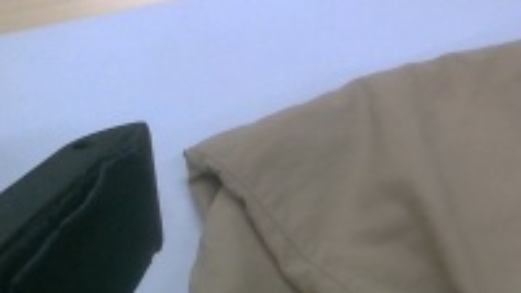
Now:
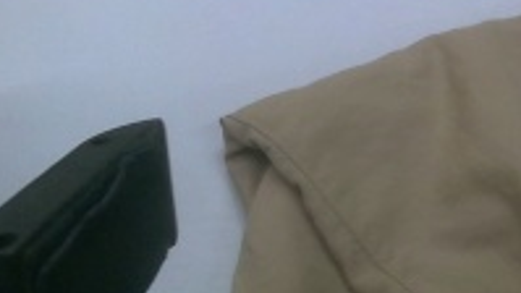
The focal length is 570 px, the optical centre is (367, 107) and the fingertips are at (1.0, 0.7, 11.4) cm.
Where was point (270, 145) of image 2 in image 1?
[221, 169]
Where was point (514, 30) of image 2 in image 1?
[428, 70]
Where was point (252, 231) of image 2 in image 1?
[206, 234]
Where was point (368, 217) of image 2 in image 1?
[298, 222]
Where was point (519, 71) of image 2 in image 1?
[431, 104]
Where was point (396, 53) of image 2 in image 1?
[329, 93]
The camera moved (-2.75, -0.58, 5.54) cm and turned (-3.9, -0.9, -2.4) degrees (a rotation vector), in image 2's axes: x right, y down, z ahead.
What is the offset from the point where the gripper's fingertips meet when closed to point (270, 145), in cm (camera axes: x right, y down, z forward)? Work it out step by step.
Same point in image 1: (221, 169)
Lens distortion: small
Corrected for the turn = (221, 169) rotated by (3.9, 0.9, 2.4) degrees = (230, 124)
Parallax in x = 230 - 270 = -40 px
Pixels from centre = 230 - 367 = -137 px
Depth = (focal length · move right - pixels from centre · move ahead) / parallax = (570 · (-2.75) - (-137) · 5.54) / (-40) = (-1567.5 - (-758.98)) / (-40) = -808.52 / (-40) = 20.2 cm
Right of the camera = (x - centre x) · depth / focal length = (270 - 367) · 20.2 / 570 = -3.4 cm
Down from the camera = (y - centre y) · depth / focal length = (145 - 107) · 20.2 / 570 = 1.3 cm
Offset = (right, down, depth) - fingertips = (-3.4, 1.3, 20.2) - (1.0, 0.7, 11.4) = (-4.4, 0.6, 8.8) cm
Between the fingers? no
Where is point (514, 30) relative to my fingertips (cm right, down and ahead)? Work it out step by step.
Same point in image 1: (428, 70)
Lens distortion: small
Corrected for the turn = (428, 70) rotated by (3.9, 0.9, 2.4) degrees = (440, 34)
Parallax in x = 440 - 514 = -74 px
Pixels from centre = 440 - 367 = 73 px
Depth = (focal length · move right - pixels from centre · move ahead) / parallax = (570 · (-2.75) - 73 · 5.54) / (-74) = (-1567.5 - 404.42) / (-74) = -1971.92 / (-74) = 26.6 cm
Right of the camera = (x - centre x) · depth / focal length = (514 - 367) · 26.6 / 570 = 6.9 cm
Down from the camera = (y - centre y) · depth / focal length = (30 - 107) · 26.6 / 570 = -3.6 cm
Offset = (right, down, depth) - fingertips = (6.9, -3.6, 26.6) - (1.0, 0.7, 11.4) = (5.9, -4.3, 15.2) cm
Between the fingers? no
